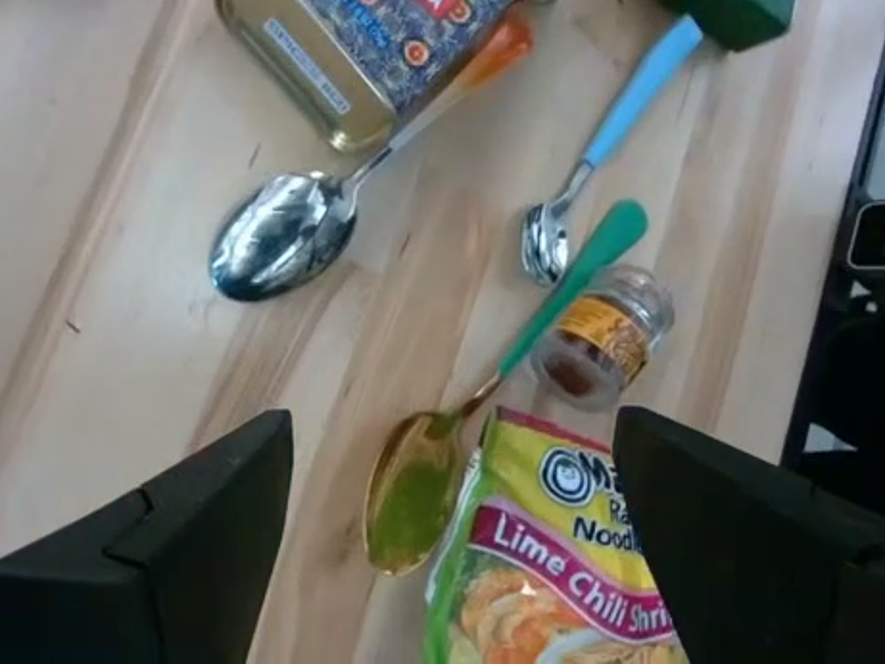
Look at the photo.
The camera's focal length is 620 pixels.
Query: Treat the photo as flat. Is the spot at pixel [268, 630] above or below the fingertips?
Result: below
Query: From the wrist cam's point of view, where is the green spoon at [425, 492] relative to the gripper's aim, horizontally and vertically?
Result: 0.2 cm left, 7.8 cm down
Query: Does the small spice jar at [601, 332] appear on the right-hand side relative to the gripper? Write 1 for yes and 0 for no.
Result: 1
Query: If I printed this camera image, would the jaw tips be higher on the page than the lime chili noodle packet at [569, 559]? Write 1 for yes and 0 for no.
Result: 1
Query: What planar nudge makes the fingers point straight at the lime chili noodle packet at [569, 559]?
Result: 5.1 cm right, 10.3 cm down
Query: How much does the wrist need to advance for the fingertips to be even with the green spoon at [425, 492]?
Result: 9.4 cm
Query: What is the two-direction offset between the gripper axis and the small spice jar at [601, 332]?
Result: 6.6 cm right, 2.9 cm down
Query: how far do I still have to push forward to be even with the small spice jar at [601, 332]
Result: 12.7 cm
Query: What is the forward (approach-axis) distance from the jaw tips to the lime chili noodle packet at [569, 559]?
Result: 8.7 cm
